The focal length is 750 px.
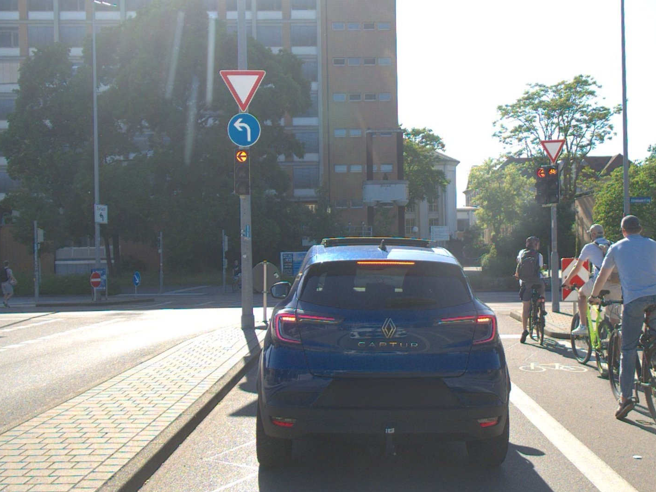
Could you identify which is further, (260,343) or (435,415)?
(260,343)

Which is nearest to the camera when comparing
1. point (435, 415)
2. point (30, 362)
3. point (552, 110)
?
point (435, 415)

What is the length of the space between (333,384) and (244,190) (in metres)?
51.7

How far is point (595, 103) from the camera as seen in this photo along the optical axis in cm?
6734

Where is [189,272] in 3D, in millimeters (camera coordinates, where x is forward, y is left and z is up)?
(57128, 10367, -1887)

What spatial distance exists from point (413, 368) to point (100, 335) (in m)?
11.5

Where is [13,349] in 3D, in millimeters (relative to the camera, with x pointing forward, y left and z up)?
(13286, 5407, -1703)

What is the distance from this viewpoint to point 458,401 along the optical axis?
15.8 ft

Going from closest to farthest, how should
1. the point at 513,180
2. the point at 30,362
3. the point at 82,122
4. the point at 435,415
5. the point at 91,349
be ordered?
the point at 435,415 < the point at 30,362 < the point at 91,349 < the point at 82,122 < the point at 513,180

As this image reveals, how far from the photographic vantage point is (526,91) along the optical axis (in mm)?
66167

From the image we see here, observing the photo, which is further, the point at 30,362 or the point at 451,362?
the point at 30,362

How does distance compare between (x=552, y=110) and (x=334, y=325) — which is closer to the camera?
(x=334, y=325)

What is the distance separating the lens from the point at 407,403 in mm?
4783

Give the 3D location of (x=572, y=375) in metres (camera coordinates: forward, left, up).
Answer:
(9.08, -3.03, -1.53)

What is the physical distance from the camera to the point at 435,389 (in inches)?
189

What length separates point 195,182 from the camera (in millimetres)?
55916

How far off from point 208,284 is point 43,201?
11.3 meters

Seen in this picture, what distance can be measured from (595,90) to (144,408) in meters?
67.9

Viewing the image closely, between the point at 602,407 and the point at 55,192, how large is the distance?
167ft

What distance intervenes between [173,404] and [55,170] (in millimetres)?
47333

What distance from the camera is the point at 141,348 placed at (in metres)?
12.3

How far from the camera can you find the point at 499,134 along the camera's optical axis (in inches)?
2659

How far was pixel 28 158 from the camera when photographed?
174ft
